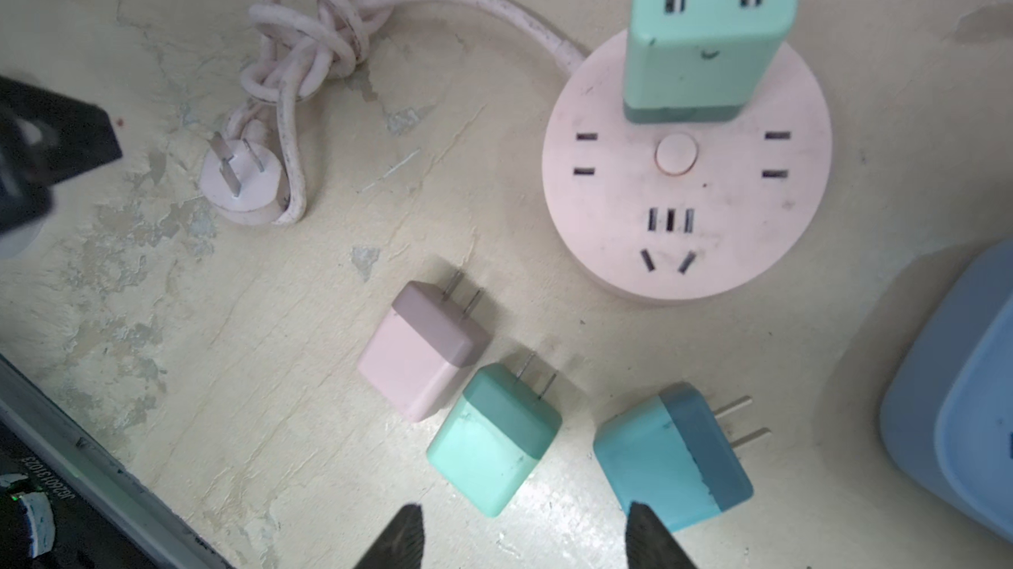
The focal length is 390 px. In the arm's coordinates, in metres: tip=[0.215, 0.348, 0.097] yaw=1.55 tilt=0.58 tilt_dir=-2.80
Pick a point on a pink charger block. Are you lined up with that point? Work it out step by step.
Pink charger block: at (427, 343)
Going straight down, the gripper lands at: (562, 445)
Error right in the image ≈ -0.053 m
Error up in the image ≈ 0.043 m
Image right, in the arm's axes = (cos(yaw), sin(yaw)) = (cos(1.55), sin(1.55)) = (0.021, 1.000)
Image up, in the arm's axes = (-sin(yaw), cos(yaw)) = (-1.000, 0.021)
Move = error right × image right + error up × image up = -0.053 × (0.021, 1.000) + 0.043 × (-1.000, 0.021) = (-0.044, -0.052) m
Goal = tip + move = (0.215, 0.348) + (-0.044, -0.052) = (0.171, 0.296) m
Length of the move = √((-0.044)² + (-0.052)²) = 0.068 m
Lined up (within 0.02 m)? 0.068 ≥ 0.02, so no
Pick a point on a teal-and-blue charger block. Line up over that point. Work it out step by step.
Teal-and-blue charger block: at (666, 457)
Going straight down, the gripper lands at: (562, 445)
Error right in the image ≈ 0.042 m
Error up in the image ≈ 0.004 m
Image right, in the arm's axes = (cos(yaw), sin(yaw)) = (cos(1.55), sin(1.55)) = (0.021, 1.000)
Image up, in the arm's axes = (-sin(yaw), cos(yaw)) = (-1.000, 0.021)
Move = error right × image right + error up × image up = 0.042 × (0.021, 1.000) + 0.004 × (-1.000, 0.021) = (-0.003, 0.042) m
Goal = tip + move = (0.215, 0.348) + (-0.003, 0.042) = (0.212, 0.390) m
Length of the move = √((-0.003)² + 0.042²) = 0.042 m
Lined up already (within 0.02 m)? 0.042 ≥ 0.02, so no
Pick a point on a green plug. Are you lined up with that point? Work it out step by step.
Green plug: at (708, 30)
Going straight down, the gripper lands at: (562, 445)
Error right in the image ≈ 0.048 m
Error up in the image ≈ 0.117 m
Image right, in the arm's axes = (cos(yaw), sin(yaw)) = (cos(1.55), sin(1.55)) = (0.021, 1.000)
Image up, in the arm's axes = (-sin(yaw), cos(yaw)) = (-1.000, 0.021)
Move = error right × image right + error up × image up = 0.048 × (0.021, 1.000) + 0.117 × (-1.000, 0.021) = (-0.116, 0.050) m
Goal = tip + move = (0.215, 0.348) + (-0.116, 0.050) = (0.099, 0.398) m
Length of the move = √((-0.116)² + 0.050²) = 0.126 m
Lined up (within 0.02 m)? 0.126 ≥ 0.02, so no
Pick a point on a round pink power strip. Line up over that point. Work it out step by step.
Round pink power strip: at (681, 206)
Going straight down, the gripper lands at: (562, 445)
Error right in the image ≈ 0.049 m
Error up in the image ≈ 0.090 m
Image right, in the arm's axes = (cos(yaw), sin(yaw)) = (cos(1.55), sin(1.55)) = (0.021, 1.000)
Image up, in the arm's axes = (-sin(yaw), cos(yaw)) = (-1.000, 0.021)
Move = error right × image right + error up × image up = 0.049 × (0.021, 1.000) + 0.090 × (-1.000, 0.021) = (-0.089, 0.051) m
Goal = tip + move = (0.215, 0.348) + (-0.089, 0.051) = (0.126, 0.399) m
Length of the move = √((-0.089)² + 0.051²) = 0.103 m
Lined up already (within 0.02 m)? 0.103 ≥ 0.02, so no
